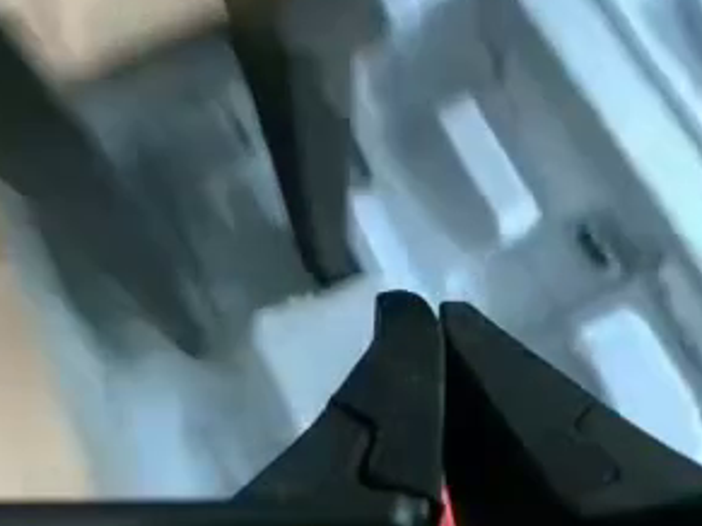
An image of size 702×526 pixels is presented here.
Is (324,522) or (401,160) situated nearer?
(324,522)

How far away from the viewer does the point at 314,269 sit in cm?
17.1

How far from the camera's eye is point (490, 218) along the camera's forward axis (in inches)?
6.97

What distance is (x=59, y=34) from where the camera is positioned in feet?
0.63

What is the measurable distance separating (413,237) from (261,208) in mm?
35

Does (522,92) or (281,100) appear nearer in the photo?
(281,100)

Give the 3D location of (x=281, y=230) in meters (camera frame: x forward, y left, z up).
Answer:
(0.178, 0.016, 0.008)

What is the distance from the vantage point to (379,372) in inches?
3.22

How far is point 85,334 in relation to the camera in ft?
0.56

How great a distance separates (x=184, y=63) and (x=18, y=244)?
5.7 centimetres

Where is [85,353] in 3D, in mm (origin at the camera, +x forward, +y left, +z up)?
(171, 57, -19)

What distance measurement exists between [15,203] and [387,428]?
0.14 metres

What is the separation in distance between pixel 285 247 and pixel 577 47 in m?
0.09

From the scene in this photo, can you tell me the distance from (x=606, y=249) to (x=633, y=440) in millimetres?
115

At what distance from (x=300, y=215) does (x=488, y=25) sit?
0.08 meters

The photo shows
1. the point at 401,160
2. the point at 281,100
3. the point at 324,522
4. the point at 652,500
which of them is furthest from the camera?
the point at 401,160

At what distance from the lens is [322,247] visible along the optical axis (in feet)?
0.54

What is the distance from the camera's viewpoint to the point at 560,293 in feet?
0.57

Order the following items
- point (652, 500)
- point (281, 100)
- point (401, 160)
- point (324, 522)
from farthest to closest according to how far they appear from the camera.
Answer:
point (401, 160) > point (281, 100) > point (652, 500) > point (324, 522)

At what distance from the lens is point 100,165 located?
5.25 inches

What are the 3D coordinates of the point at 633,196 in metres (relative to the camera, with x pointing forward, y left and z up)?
(0.179, -0.065, 0.015)

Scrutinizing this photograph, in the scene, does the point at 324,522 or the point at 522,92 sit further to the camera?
the point at 522,92

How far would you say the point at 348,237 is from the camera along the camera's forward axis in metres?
0.17
